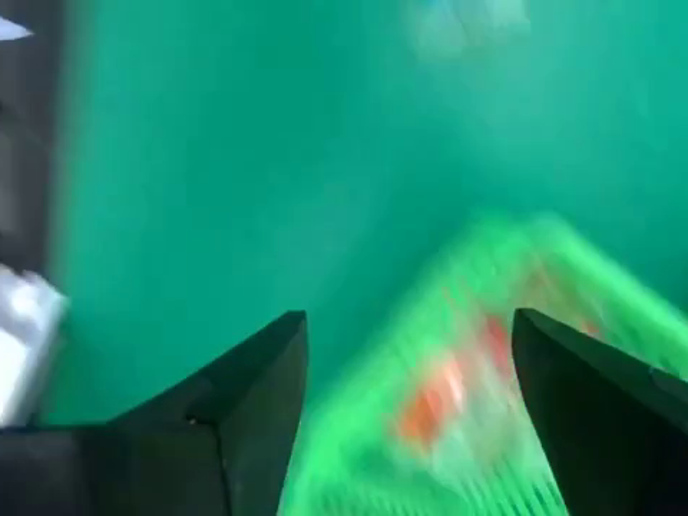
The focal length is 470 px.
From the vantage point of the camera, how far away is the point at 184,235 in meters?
0.186

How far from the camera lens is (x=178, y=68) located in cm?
15.8

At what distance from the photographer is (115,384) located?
218mm

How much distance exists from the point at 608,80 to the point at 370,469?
19.2 cm

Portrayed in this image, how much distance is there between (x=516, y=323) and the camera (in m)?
0.106

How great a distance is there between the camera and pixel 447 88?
0.536 feet

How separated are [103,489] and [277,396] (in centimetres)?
4.1

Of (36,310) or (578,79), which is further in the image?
(36,310)

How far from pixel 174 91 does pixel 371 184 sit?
7.6 cm

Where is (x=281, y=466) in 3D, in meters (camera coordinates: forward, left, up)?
(0.082, 0.011, -0.036)

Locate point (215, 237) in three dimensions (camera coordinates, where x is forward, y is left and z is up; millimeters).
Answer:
(186, 50, 8)

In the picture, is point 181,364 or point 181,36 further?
point 181,364

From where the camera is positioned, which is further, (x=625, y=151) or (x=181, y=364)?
(x=181, y=364)

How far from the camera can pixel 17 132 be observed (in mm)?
167

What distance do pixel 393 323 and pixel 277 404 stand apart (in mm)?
135

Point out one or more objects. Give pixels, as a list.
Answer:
- green basket [625,318]

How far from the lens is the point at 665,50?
159 millimetres

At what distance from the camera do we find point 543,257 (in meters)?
0.178
